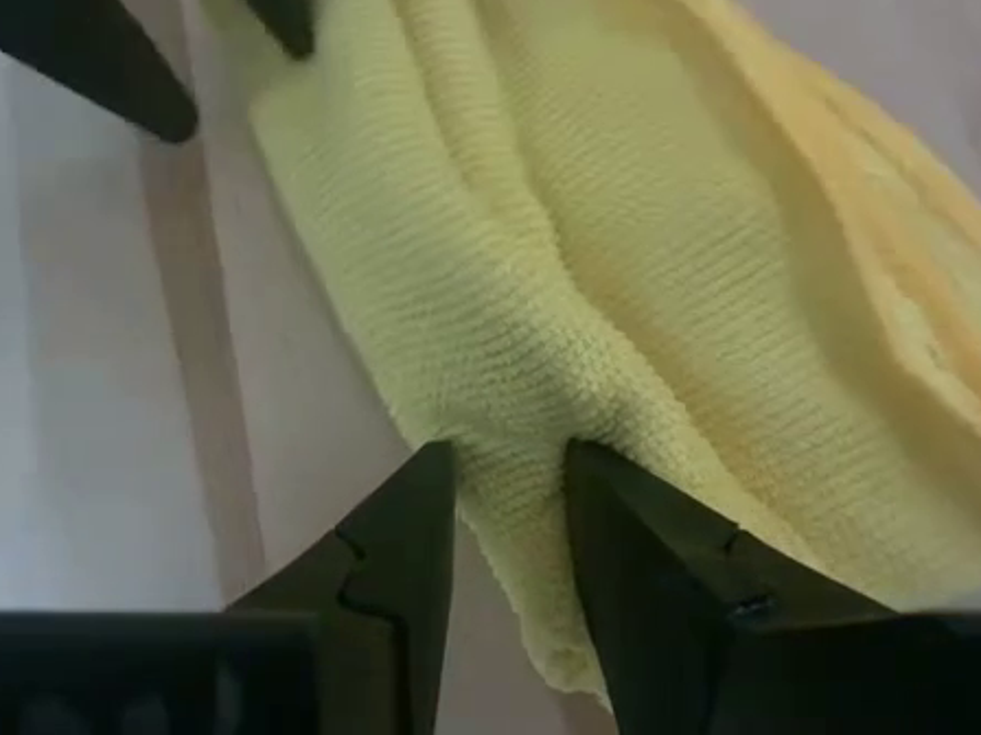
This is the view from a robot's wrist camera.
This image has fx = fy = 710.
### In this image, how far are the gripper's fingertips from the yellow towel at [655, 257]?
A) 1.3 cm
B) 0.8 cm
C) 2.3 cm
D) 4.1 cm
D)

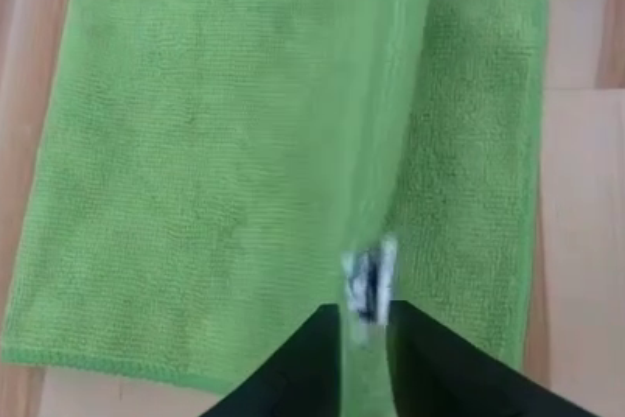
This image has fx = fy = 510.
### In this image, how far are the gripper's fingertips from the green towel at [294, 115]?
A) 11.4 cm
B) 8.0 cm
A)

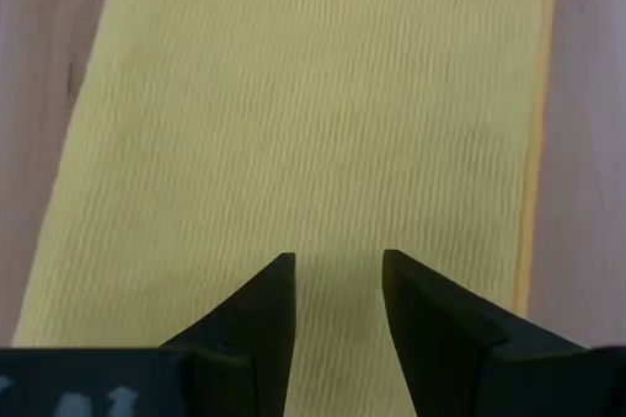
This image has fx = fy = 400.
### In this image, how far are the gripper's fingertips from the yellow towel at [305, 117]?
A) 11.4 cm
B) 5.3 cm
B)

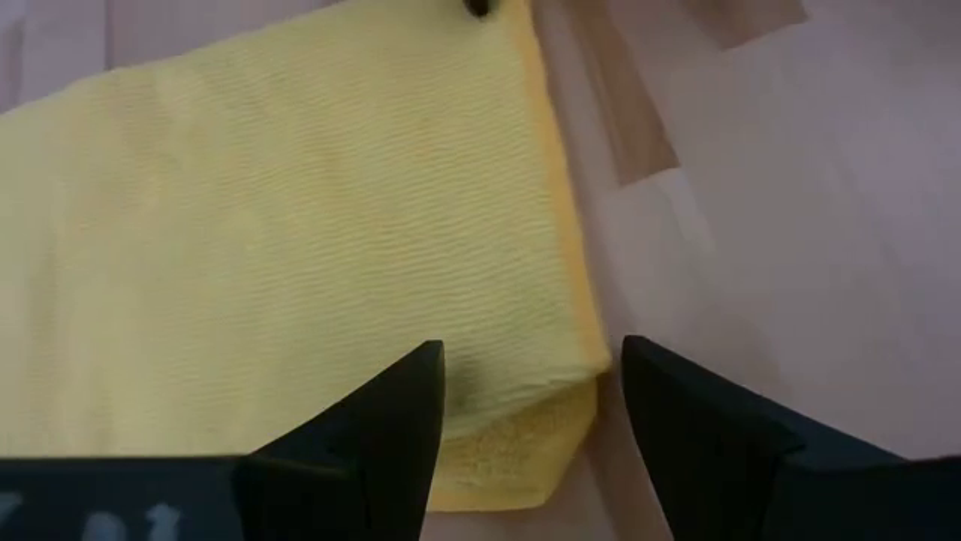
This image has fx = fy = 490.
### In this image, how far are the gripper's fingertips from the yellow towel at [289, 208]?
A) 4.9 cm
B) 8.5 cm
B)

